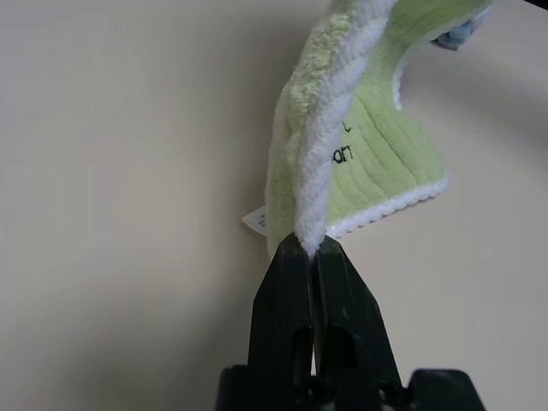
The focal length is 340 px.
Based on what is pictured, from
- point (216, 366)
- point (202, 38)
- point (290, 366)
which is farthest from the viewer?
point (202, 38)

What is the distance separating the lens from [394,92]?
10.16 inches

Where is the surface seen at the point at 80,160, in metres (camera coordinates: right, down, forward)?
(-0.120, -0.031, 0.209)

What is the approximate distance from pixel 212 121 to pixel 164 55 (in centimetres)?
9.4

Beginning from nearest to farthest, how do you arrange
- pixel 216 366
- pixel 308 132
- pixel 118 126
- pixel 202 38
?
pixel 308 132, pixel 216 366, pixel 118 126, pixel 202 38

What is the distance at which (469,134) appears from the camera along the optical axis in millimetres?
306

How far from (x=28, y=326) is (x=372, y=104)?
237 mm

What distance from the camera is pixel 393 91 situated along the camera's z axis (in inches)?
10.12

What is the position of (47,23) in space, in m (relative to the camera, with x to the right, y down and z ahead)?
(-0.196, -0.162, 0.291)

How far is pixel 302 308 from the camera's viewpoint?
80mm

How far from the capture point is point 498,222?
24.6 cm

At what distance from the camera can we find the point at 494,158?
0.955 feet

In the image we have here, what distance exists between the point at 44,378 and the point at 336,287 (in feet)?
0.436

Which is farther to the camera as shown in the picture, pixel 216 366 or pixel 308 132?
pixel 216 366

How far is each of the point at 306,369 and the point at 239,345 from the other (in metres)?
0.088

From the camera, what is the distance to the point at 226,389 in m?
0.057

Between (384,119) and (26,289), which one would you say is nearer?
(26,289)

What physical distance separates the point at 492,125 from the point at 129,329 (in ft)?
1.147

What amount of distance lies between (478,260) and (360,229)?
0.083 meters

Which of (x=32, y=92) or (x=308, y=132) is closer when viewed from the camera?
(x=308, y=132)

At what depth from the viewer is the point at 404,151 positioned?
0.786ft

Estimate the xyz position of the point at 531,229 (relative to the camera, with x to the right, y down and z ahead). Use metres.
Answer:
(0.189, 0.014, 0.248)

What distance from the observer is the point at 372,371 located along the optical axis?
67mm
